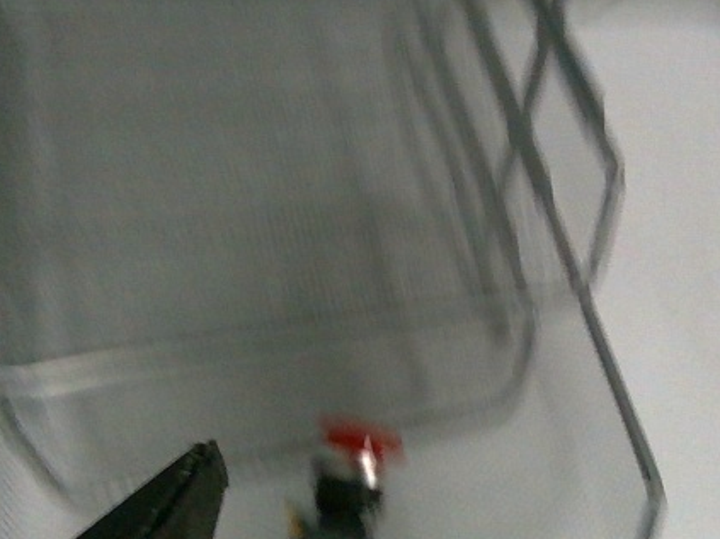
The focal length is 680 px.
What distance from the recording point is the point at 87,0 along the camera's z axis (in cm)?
45.0

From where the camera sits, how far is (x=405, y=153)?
1.616 ft

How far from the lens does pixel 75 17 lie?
1.494ft

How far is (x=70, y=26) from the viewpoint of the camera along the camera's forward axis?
45.8cm

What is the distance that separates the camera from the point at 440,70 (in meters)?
0.478

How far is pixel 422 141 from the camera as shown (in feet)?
1.626

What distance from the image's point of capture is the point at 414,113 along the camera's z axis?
0.504 metres
